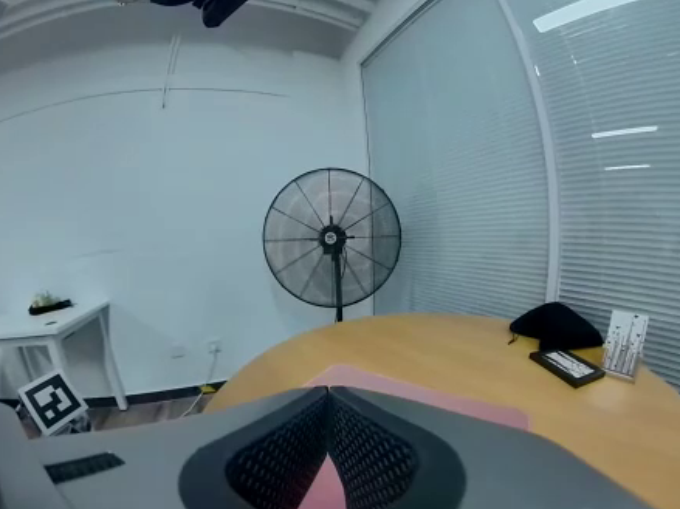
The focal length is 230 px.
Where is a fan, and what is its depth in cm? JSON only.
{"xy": [332, 226], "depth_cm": 123.4}
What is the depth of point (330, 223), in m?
1.241
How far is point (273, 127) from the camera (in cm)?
134.6
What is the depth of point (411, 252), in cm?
121.1
